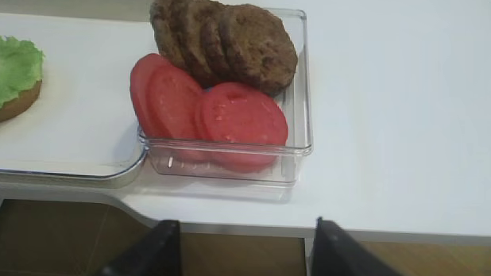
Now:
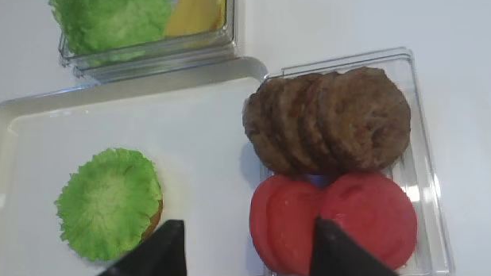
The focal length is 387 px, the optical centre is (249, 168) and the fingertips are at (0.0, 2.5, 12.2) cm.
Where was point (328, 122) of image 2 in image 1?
[228, 24]
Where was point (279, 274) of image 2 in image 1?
[149, 133]
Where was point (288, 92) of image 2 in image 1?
[198, 2]
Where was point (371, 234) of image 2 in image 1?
[246, 130]
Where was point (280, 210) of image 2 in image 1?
[163, 81]
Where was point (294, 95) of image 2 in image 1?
[202, 7]
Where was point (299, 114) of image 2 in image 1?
[203, 21]
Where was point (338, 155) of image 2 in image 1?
[230, 58]
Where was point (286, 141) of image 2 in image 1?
[186, 36]
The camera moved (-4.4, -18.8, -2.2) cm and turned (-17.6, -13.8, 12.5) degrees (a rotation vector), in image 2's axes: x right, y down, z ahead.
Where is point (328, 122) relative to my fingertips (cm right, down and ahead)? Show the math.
In image 1: (228, 24)
Lens distortion: small
With the camera's turn undone = (228, 24) rotated by (17.6, 13.8, -12.5) degrees = (275, -136)
Disparity in y = -136 − 122 = -258 px
Pixels from centre = -136 − 168 = -304 px
Depth = (focal length × move down − pixels from centre × move ahead) / disparity = (387 × (-18.8) − (-304) × (-2.2)) / (-258) = (-7275.6 − 668.8) / (-258) = -7944.4 / (-258) = 30.8 cm
Right of the camera = (x − centre x) × depth / focal length = (328 − 249) × 30.8 / 387 = 6.3 cm
Down from the camera = (y − centre y) × depth / focal length = (122 − 168) × 30.8 / 387 = -3.7 cm
Offset = (right, down, depth) − fingertips = (6.3, -3.7, 30.8) − (0.0, 2.5, 12.2) = (6.3, -6.2, 18.6) cm
If I closed now, would that point be between the fingertips? no
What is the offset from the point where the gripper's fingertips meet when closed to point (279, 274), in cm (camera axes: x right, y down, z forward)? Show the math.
In image 1: (149, 133)
Lens distortion: small
With the camera's turn undone = (149, 133) rotated by (17.6, 13.8, -12.5) degrees = (222, 24)
Disparity in y = 24 − 274 = -250 px
Pixels from centre = 24 − 168 = -144 px
Depth = (focal length × move down − pixels from centre × move ahead) / disparity = (387 × (-18.8) − (-144) × (-2.2)) / (-250) = (-7275.6 − 316.8) / (-250) = -7592.4 / (-250) = 30.4 cm
Right of the camera = (x − centre x) × depth / focal length = (279 − 249) × 30.4 / 387 = 2.4 cm
Down from the camera = (y − centre y) × depth / focal length = (274 − 168) × 30.4 / 387 = 8.3 cm
Offset = (right, down, depth) − fingertips = (2.4, 8.3, 30.4) − (0.0, 2.5, 12.2) = (2.4, 5.8, 18.2) cm
If I closed now, would that point be between the fingertips? no
